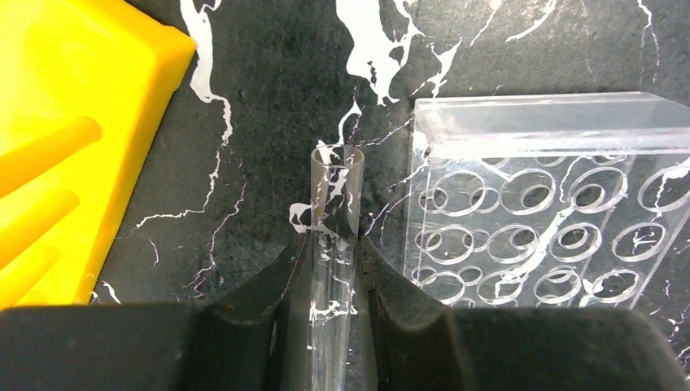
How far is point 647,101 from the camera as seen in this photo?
0.113 meters

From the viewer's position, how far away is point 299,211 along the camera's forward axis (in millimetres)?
143

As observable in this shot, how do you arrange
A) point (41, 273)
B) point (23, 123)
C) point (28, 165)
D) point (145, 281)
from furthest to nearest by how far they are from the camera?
point (145, 281)
point (41, 273)
point (23, 123)
point (28, 165)

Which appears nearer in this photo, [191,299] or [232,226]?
[232,226]

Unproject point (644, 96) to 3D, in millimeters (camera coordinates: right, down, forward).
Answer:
(100, -33, 113)

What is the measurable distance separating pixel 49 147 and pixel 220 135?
49 millimetres

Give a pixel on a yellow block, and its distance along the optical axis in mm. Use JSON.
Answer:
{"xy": [74, 122], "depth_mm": 107}

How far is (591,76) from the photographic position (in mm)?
111

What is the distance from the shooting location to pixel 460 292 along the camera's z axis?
159mm

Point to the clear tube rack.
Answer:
(553, 212)

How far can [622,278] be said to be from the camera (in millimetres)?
155

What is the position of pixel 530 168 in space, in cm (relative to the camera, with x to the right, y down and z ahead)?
(6.9, -1.1, 12.6)

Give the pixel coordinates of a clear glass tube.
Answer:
[335, 191]

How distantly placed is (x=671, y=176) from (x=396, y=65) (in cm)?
11.1

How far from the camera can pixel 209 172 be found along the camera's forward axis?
0.443 feet

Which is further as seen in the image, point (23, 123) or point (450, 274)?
point (450, 274)

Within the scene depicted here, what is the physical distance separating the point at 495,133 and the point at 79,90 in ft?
0.422

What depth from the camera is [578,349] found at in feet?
0.103

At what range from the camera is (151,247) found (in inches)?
6.18

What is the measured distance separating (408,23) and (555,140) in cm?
6.1
